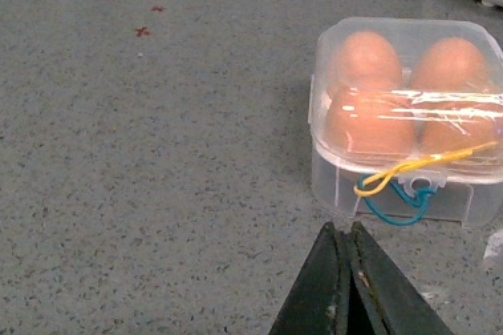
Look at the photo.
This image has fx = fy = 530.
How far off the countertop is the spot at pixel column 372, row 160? around 0.035 meters
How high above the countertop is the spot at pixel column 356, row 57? around 0.057 meters
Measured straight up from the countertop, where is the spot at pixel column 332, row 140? around 0.040 meters
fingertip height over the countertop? around 0.102 meters
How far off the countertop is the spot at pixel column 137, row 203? around 0.000 meters
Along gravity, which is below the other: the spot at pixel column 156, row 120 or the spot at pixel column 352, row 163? the spot at pixel column 156, row 120
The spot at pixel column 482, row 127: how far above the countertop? around 0.055 meters
